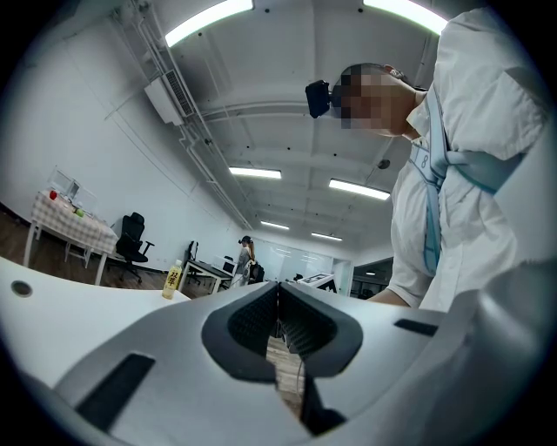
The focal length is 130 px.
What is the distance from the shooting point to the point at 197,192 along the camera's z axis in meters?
3.316

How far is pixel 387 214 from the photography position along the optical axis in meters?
3.541

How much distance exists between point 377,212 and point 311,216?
249.6 cm

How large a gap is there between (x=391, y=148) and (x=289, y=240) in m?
4.597

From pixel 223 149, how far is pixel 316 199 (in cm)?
317.6

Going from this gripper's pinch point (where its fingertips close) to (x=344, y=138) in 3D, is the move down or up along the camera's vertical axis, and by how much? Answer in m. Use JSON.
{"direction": "up", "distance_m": 1.600}

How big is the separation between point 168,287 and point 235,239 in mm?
5605

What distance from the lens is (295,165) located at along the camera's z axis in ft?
10.266

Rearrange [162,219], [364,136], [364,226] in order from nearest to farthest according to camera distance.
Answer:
[364,136], [162,219], [364,226]

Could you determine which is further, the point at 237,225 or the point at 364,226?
the point at 237,225

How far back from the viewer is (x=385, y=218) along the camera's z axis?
3716 millimetres

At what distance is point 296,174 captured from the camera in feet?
11.303

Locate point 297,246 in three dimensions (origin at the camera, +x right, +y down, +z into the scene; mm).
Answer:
(821, 1095, 5385)

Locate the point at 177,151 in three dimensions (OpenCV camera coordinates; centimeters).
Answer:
(-231.4, -158.7, 239.8)

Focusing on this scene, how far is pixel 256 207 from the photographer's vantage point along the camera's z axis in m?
5.998

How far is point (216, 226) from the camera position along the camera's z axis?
14.466 feet

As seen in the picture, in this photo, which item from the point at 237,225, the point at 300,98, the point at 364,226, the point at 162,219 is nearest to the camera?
the point at 300,98

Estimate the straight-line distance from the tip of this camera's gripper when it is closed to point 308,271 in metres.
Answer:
5.362

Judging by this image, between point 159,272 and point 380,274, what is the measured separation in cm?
852.5

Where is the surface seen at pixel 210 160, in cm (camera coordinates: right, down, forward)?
(-185.1, -163.0, 321.9)

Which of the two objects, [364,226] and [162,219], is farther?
[364,226]

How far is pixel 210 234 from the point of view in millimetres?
4160

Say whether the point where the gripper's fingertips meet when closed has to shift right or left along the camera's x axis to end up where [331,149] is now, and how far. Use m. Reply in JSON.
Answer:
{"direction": "right", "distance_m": 1.105}

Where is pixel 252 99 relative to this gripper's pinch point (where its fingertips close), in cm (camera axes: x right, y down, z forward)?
(-41.1, -202.2, 158.3)

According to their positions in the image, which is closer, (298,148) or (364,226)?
(298,148)

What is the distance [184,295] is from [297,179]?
11.725ft

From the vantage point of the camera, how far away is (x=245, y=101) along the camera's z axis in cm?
173.6
